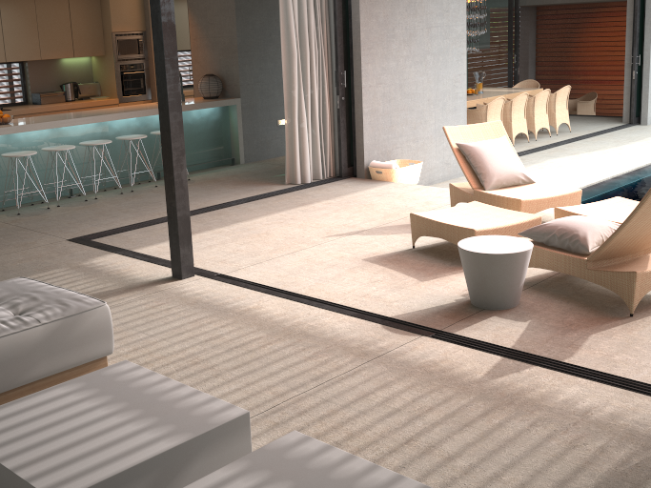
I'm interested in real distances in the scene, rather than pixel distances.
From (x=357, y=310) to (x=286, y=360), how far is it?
3.03 feet

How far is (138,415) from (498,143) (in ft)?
17.7

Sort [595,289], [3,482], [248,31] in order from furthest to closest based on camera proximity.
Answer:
1. [248,31]
2. [595,289]
3. [3,482]

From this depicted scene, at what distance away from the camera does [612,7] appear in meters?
20.5

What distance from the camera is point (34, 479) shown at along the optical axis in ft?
9.94

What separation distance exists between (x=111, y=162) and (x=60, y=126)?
0.70 m

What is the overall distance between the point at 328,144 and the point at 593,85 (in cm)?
1331

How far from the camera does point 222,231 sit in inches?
308

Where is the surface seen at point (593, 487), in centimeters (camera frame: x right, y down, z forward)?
(104, 94, 335)

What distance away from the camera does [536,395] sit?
4.16 meters

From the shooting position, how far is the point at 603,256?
5435mm

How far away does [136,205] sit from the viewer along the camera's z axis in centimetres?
905

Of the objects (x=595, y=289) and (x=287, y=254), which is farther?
(x=287, y=254)

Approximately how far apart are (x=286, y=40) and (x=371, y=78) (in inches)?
45.3

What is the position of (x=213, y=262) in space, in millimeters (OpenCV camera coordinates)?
(-908, 149, 6770)

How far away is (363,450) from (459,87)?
27.6ft

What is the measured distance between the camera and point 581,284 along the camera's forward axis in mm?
5874

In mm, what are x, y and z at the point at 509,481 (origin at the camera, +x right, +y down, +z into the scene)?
(726, 939, 3403)

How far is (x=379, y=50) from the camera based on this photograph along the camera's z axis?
32.9 feet

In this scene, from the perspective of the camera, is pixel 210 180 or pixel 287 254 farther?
pixel 210 180

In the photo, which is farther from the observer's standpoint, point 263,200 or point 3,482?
point 263,200

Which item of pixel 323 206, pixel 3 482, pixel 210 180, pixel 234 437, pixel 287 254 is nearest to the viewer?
pixel 3 482

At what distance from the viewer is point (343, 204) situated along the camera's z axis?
28.7ft
